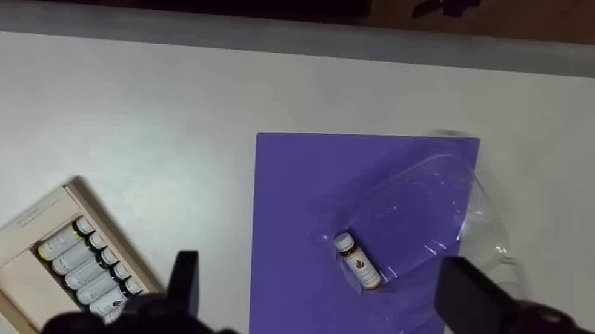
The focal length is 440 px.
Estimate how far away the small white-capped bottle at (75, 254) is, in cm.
56.5
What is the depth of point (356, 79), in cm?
49.9
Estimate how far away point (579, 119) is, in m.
0.511
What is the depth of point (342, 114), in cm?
51.0
